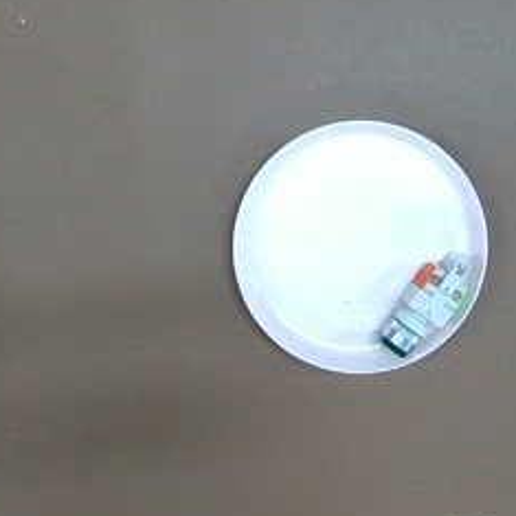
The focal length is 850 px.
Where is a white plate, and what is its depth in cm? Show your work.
Pixel: (361, 203)
Edge pixels: (233, 247), (486, 247)
Size in pixels = 486 - 233 = 253 px
Real size ≈ 18.3 cm
Depth = focal length · real size / size in pixels = 850 · 18.3 / 253 = 61.5 cm
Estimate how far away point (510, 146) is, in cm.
62.5
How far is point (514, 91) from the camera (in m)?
0.62
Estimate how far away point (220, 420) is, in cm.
64.5
